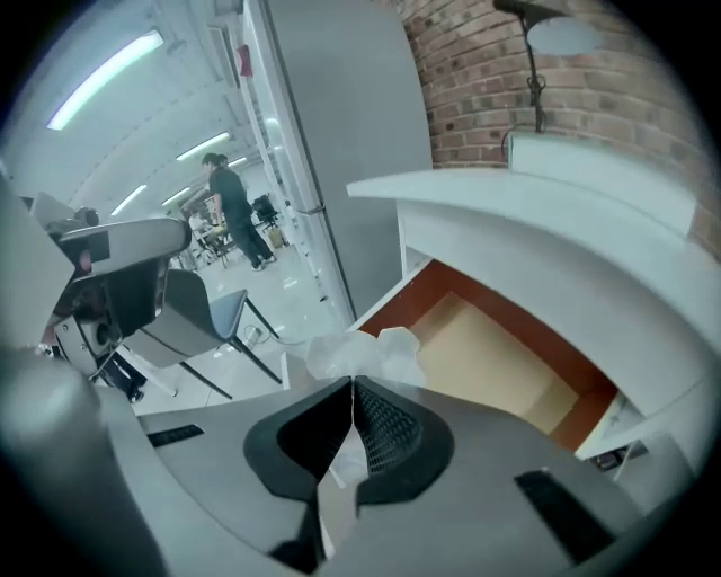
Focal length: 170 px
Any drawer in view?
yes

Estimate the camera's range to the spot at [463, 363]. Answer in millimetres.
222

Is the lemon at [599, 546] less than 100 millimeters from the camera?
no lemon visible

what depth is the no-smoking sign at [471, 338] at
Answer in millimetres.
not in this picture

